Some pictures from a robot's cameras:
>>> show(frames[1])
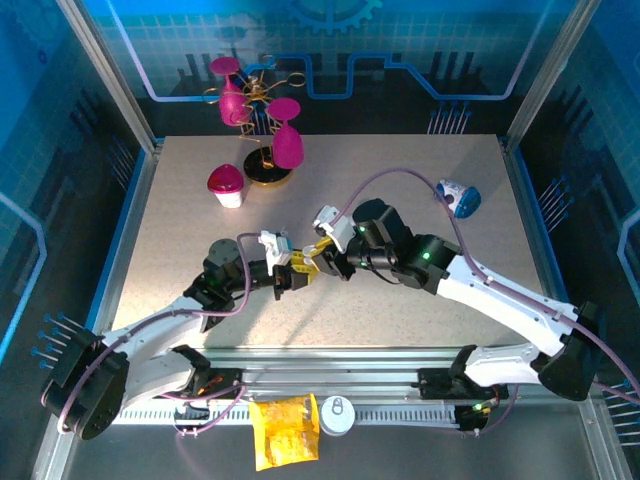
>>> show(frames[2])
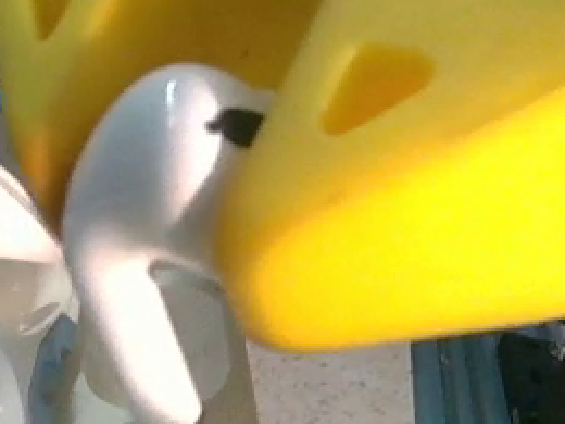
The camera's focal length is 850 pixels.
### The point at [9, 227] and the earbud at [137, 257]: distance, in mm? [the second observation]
39 mm

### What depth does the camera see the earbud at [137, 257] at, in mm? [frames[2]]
56 mm

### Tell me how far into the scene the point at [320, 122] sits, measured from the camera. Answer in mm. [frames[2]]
52 mm

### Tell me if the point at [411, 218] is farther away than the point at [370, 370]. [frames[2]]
no

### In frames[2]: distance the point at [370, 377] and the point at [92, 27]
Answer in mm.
450 mm

